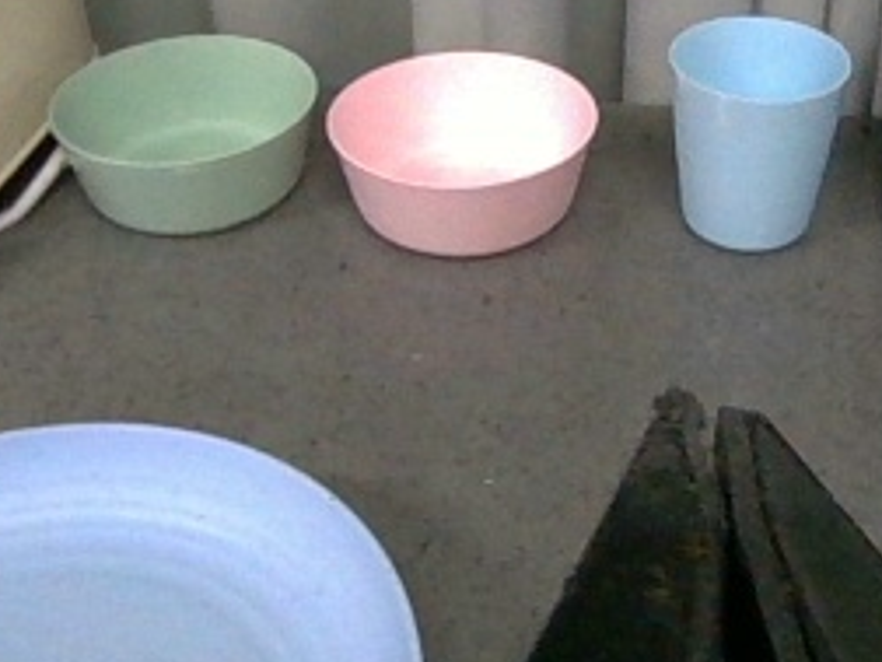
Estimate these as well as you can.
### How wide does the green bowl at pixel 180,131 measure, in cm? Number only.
10.9

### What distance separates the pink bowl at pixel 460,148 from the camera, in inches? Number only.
25.5

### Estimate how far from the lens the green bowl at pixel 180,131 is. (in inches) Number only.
26.1

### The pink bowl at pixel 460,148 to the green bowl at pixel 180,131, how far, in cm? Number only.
13.5

